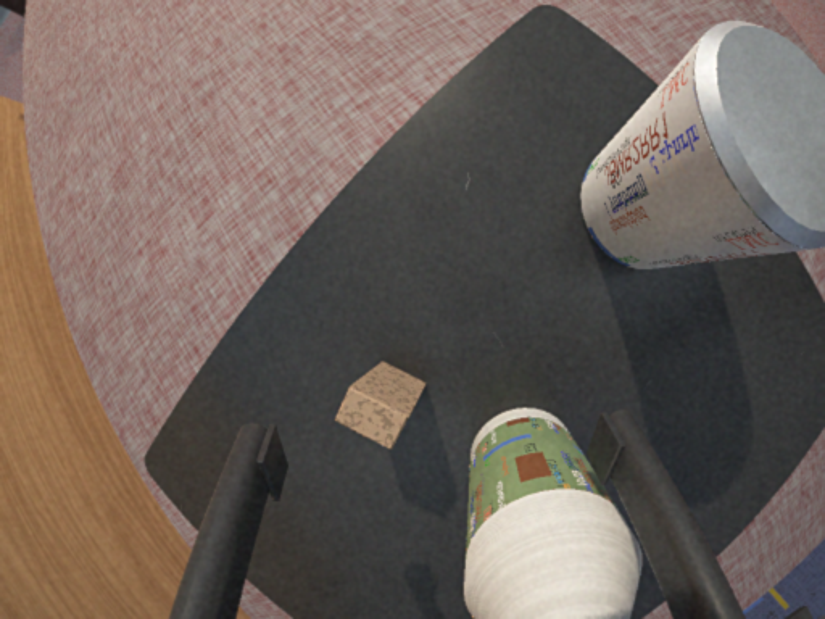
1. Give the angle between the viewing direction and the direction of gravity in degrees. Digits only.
9
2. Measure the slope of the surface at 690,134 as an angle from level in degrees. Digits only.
90
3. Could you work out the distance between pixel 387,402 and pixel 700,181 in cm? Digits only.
12.8
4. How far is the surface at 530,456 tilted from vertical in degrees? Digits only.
0
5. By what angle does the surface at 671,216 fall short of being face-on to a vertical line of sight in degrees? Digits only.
90
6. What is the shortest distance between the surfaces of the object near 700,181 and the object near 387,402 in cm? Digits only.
11.1
